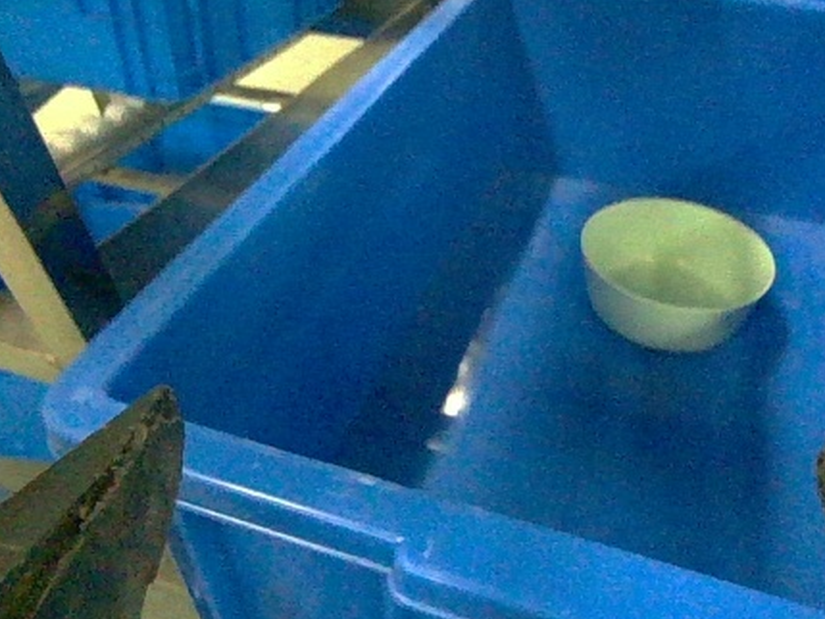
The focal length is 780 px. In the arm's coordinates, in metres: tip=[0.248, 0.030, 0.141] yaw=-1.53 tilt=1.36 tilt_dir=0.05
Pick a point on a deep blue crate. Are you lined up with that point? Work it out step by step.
Deep blue crate: pixel (437, 573)
Spot straight below the gripper: below the image
Error right in the image ~ -0.013 m
Error up in the image ~ 0.021 m
Image right, in the arm's axes = (cos(yaw), sin(yaw)) = (cos(-1.53), sin(-1.53)) = (0.041, -0.999)
Image up, in the arm's axes = (-sin(yaw), cos(yaw)) = (0.999, 0.041)
Move = error right * image right + error up * image up = -0.013 * (0.041, -0.999) + 0.021 * (0.999, 0.041) = (0.020, 0.014) m
New position = tip + move = (0.248, 0.030) + (0.020, 0.014) = (0.268, 0.044) m
Length of the move = sqrt(0.020**2 + 0.014**2) = 0.024 m
Lined up (within 0.02 m)? 0.024 >= 0.02, so no
